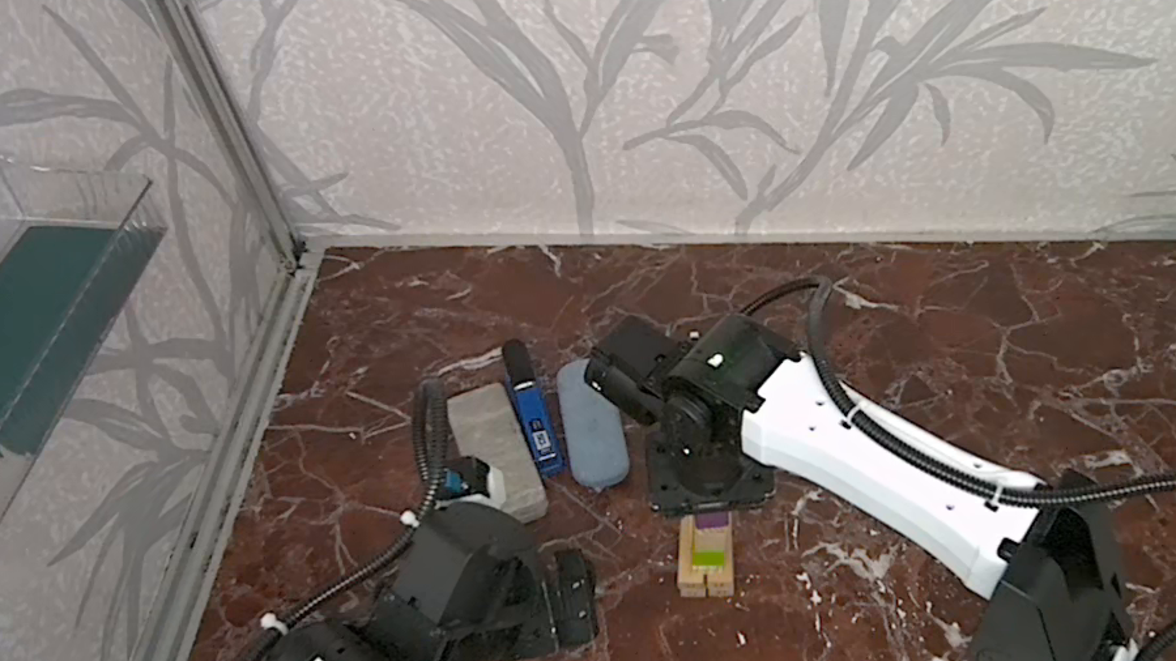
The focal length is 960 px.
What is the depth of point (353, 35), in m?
1.053
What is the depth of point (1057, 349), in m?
1.137
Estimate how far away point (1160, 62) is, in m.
1.097
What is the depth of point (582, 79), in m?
1.100
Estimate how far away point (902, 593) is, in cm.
93.8
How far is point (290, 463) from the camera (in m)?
1.035
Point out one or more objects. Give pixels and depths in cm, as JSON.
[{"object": "green sheet in bin", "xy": [24, 345], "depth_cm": 65.7}]
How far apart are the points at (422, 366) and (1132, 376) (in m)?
0.824
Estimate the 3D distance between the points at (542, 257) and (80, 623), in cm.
61.9
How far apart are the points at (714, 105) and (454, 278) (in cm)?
39.2
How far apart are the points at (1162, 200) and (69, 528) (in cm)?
127.2
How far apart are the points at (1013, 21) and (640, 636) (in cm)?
75.9
